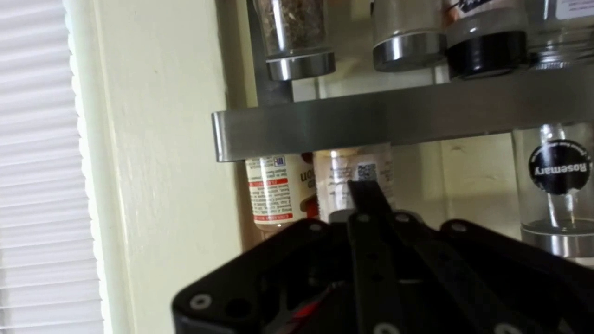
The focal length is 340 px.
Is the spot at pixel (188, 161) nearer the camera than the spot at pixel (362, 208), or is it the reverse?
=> the spot at pixel (362, 208)
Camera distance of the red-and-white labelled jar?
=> 20.0 centimetres
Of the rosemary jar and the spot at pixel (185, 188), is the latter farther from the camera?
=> yes
